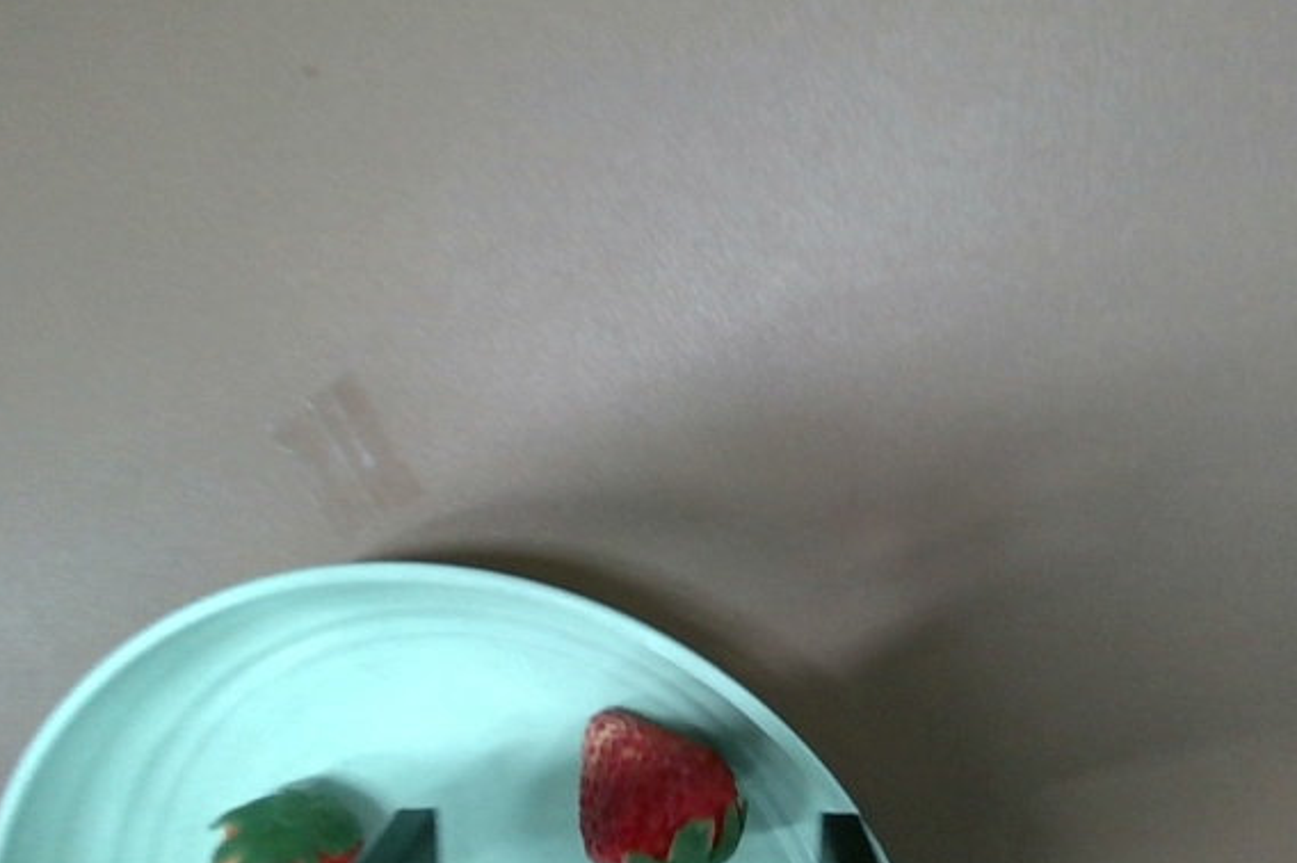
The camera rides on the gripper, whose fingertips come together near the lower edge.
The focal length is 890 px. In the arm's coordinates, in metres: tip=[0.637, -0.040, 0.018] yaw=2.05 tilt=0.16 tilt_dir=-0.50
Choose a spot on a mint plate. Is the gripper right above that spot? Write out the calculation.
Mint plate: at (154, 688)
Going straight down, the gripper lands at: (627, 849)
Error right in the picture ~ -0.098 m
Error up in the picture ~ 0.025 m
Picture right, in the arm's axes = (cos(yaw), sin(yaw)) = (cos(2.05), sin(2.05)) = (-0.461, 0.887)
Picture up, in the arm's axes = (-sin(yaw), cos(yaw)) = (-0.887, -0.461)
Move = error right * picture right + error up * picture up = -0.098 * (-0.461, 0.887) + 0.025 * (-0.887, -0.461) = (0.023, -0.098) m
Target = tip + move = (0.637, -0.040) + (0.023, -0.098) = (0.660, -0.138) m
Distance to move = sqrt(0.023**2 + (-0.098)**2) = 0.101 m
Lined up (within 0.02 m)? 0.101 >= 0.02, so no
